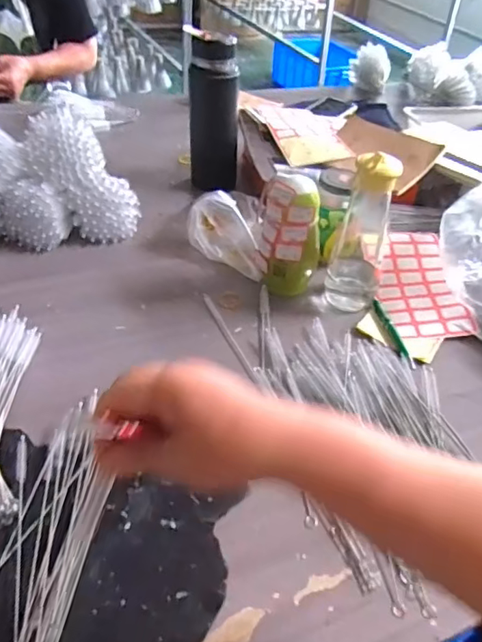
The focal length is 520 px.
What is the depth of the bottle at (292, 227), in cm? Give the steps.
Edges: (289, 173), (289, 297)
Real size ≈ 15.7 cm
Size in the image = 297 - 173 = 124 px
Distance from the camera = focal length · real size / size in the image = 520 · 15.7 / 124 = 65.8 cm
